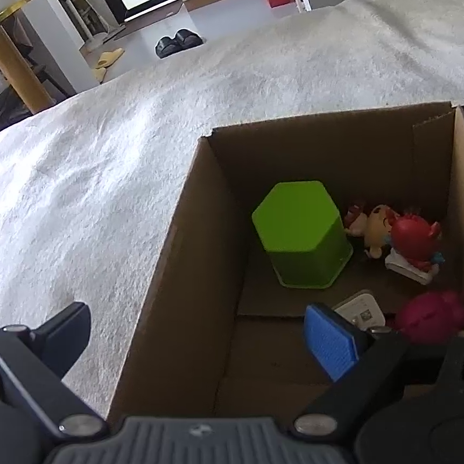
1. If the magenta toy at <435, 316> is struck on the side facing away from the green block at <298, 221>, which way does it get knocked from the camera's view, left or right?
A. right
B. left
B
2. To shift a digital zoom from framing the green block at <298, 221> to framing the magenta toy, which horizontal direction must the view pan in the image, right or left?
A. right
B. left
A
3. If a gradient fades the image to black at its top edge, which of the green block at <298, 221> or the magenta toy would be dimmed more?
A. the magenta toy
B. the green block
B
